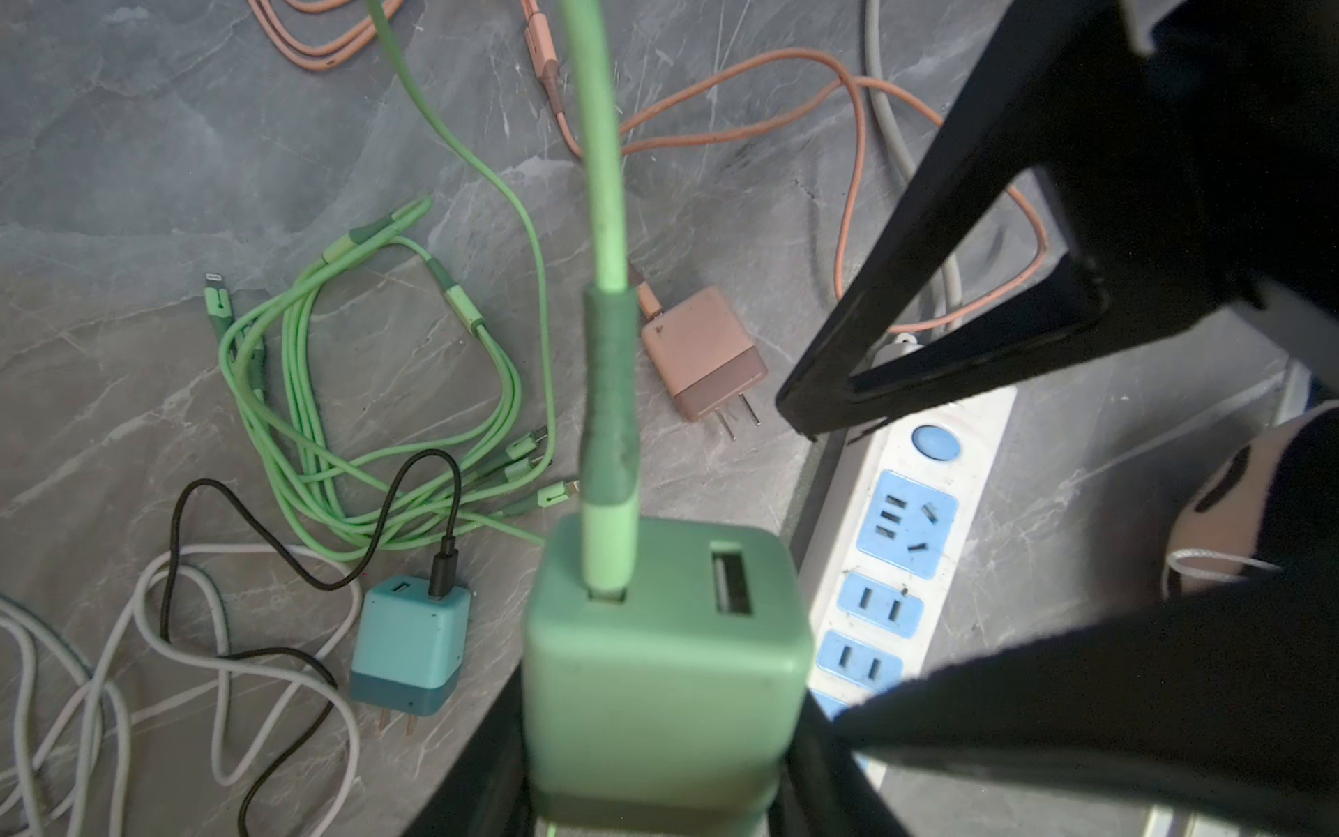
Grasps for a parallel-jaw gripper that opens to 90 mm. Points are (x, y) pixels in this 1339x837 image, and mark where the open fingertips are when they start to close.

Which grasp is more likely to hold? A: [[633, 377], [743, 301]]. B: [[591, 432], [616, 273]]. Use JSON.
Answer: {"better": "A", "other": "misses"}

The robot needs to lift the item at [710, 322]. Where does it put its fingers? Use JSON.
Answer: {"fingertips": [[659, 422], [753, 311]]}

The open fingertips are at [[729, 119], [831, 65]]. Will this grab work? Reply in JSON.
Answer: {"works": true}

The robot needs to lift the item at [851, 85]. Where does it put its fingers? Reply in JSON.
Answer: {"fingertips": [[755, 47], [761, 126]]}

